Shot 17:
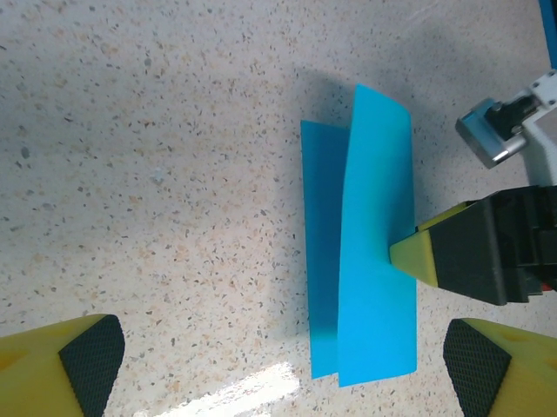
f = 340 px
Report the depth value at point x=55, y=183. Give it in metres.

0.171

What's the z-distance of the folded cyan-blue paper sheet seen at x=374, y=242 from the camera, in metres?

0.230

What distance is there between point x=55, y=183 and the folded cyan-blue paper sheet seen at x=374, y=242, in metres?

0.191

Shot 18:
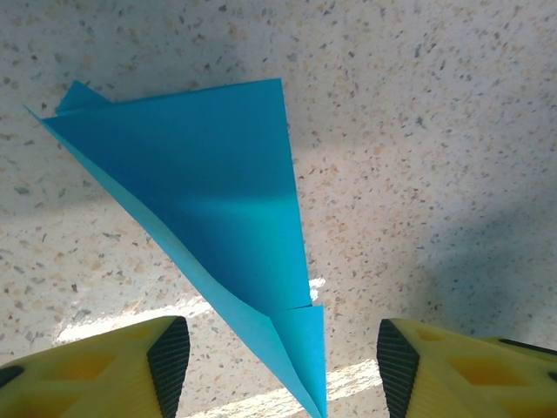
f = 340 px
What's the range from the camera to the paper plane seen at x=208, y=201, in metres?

0.143

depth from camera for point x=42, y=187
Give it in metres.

0.124

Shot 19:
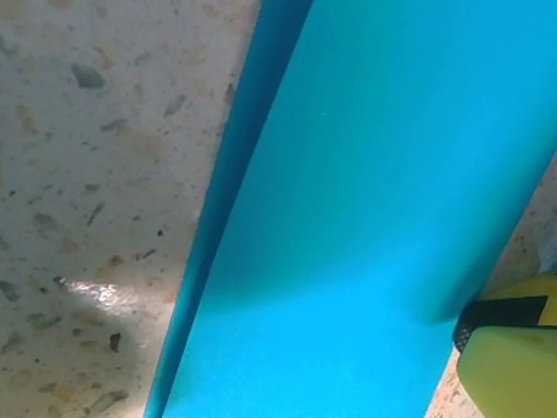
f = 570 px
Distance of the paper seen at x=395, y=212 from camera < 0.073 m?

Nope.

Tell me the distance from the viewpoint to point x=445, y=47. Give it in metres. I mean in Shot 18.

0.162

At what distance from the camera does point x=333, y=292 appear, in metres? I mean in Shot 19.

0.117

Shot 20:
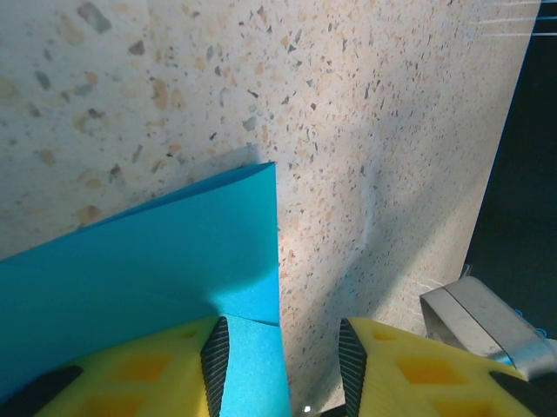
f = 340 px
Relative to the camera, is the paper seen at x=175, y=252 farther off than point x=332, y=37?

Nope.

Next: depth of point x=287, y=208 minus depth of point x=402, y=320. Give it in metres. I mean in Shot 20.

-0.188

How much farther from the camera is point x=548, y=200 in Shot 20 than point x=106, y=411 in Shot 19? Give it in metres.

0.390

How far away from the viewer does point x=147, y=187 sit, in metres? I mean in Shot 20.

0.069

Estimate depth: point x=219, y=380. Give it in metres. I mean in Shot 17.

0.202

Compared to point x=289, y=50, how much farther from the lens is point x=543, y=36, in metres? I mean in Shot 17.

0.288

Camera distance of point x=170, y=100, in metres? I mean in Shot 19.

0.079

